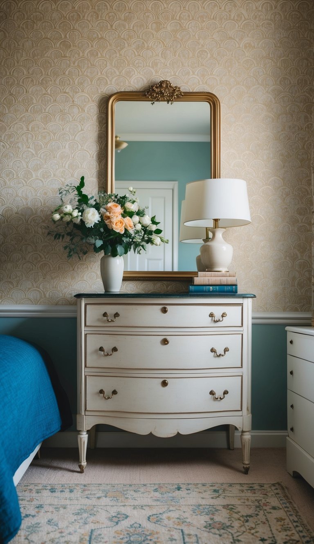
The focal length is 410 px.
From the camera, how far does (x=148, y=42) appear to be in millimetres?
2568

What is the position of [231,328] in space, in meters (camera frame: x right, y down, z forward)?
(0.38, 0.29, 2.10)

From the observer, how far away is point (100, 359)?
209 cm

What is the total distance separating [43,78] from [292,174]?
1693mm

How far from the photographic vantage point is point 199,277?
85.7 inches

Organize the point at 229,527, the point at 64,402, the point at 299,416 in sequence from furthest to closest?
the point at 64,402 → the point at 299,416 → the point at 229,527

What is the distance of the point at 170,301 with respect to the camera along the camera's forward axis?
2066mm

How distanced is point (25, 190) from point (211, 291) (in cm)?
136

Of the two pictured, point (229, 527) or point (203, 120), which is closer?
point (229, 527)

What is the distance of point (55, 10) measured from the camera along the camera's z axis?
257cm

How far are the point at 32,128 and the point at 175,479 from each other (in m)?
2.22

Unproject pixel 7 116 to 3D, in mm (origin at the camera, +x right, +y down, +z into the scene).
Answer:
(-951, -989, 2584)

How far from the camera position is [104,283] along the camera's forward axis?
233 cm

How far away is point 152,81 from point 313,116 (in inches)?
40.8

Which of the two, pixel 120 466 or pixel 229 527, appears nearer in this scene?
pixel 229 527

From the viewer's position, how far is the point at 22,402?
1.67 meters

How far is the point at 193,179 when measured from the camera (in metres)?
2.57

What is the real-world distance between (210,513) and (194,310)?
0.90 metres

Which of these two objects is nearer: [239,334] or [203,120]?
[239,334]

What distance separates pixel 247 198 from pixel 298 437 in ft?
4.35

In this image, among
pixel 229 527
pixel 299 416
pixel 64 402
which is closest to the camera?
pixel 229 527

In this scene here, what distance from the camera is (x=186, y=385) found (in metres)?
2.06

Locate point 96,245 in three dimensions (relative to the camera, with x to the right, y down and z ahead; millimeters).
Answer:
(-330, -145, 2221)
